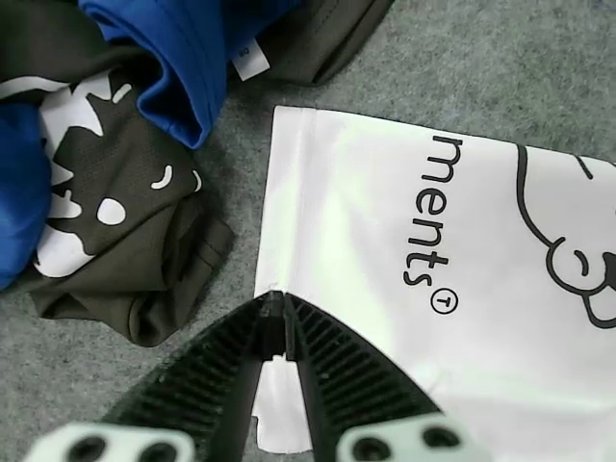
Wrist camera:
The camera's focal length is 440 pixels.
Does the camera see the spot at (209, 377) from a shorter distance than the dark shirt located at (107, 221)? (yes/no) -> Yes
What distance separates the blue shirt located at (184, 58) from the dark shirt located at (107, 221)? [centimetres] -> 7.1
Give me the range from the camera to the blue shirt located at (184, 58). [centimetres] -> 13.3
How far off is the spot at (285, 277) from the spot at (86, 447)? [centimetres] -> 12.9
